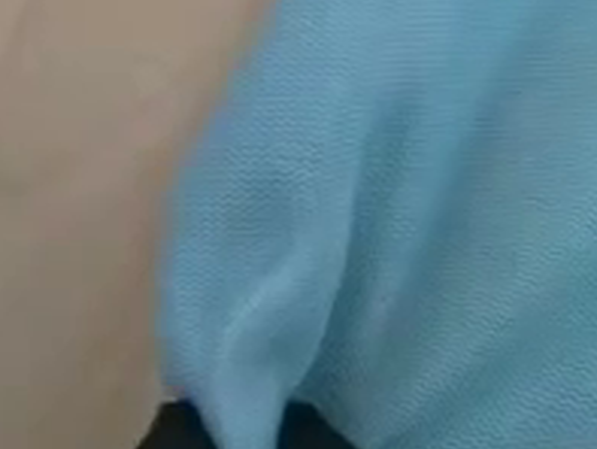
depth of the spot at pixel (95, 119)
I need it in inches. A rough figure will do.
4
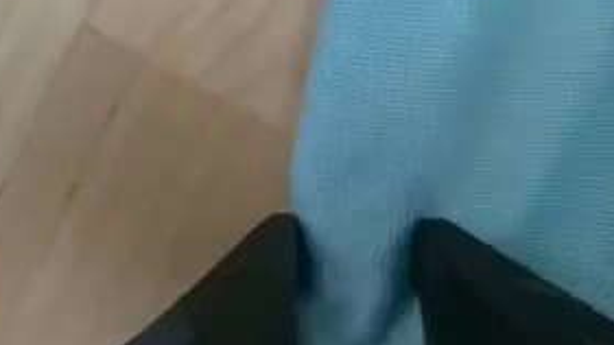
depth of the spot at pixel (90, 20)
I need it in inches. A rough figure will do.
4
